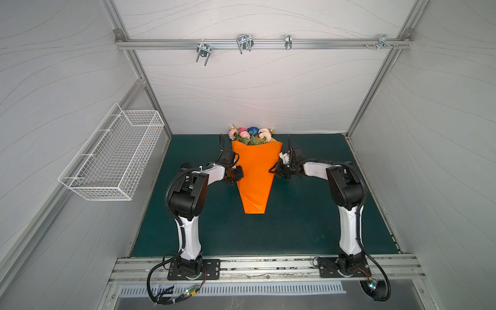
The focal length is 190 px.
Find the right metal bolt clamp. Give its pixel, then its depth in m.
(382, 41), 0.784 m
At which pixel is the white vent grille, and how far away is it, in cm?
(191, 290), 69.4 cm
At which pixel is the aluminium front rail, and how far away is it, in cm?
(125, 269), 76.3 cm
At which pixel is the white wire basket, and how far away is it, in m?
(112, 164), 0.696 m
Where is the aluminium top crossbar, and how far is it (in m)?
(122, 44), 0.791 m
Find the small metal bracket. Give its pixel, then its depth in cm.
(288, 42), 80.4 cm
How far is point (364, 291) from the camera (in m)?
0.709
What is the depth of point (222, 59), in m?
0.890
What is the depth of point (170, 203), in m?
0.540
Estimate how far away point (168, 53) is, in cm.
88.4
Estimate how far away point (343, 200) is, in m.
0.569
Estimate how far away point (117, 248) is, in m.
0.776
